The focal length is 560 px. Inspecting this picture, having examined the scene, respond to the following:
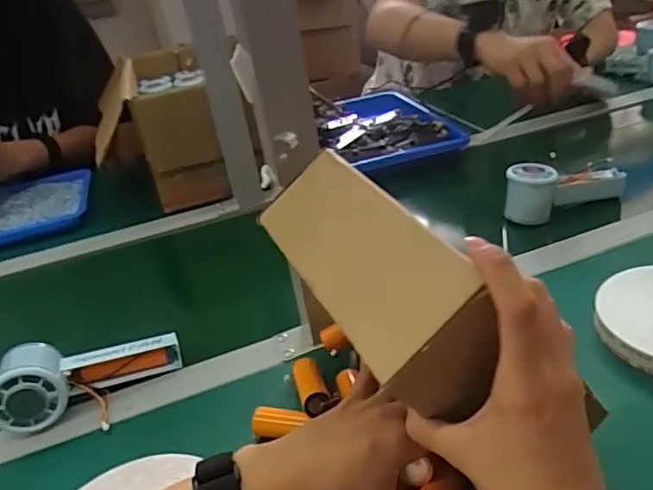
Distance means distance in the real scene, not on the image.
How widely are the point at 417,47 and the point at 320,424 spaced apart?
740mm

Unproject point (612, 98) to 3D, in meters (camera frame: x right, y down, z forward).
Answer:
(0.502, -0.257, 0.959)

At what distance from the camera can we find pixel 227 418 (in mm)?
474

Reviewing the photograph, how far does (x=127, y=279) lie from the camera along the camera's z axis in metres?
0.825

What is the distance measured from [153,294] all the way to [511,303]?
2.258 ft

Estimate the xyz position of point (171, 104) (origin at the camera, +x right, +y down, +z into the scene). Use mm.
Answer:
(-201, -182, 743)

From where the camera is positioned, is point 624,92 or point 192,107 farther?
point 624,92

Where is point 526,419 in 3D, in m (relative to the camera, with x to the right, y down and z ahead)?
(0.089, 0.077, 0.244)

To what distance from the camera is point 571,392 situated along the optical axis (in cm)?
24.2

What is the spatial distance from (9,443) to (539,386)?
429mm

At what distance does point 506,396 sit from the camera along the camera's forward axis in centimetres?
24.7

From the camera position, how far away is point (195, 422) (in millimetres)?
477

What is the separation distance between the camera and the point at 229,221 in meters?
0.795

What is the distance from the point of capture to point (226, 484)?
1.028 feet

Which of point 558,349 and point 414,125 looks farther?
point 414,125

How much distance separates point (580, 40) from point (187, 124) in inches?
31.01

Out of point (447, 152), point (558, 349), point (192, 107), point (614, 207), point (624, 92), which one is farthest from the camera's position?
point (624, 92)

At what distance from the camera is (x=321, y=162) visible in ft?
1.268

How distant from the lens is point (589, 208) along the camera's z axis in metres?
0.671

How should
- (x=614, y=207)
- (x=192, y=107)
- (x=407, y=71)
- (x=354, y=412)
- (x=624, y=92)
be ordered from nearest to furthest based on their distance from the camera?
(x=354, y=412)
(x=614, y=207)
(x=192, y=107)
(x=624, y=92)
(x=407, y=71)

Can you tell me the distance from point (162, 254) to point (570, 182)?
55.9 cm

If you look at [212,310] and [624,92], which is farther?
[624,92]
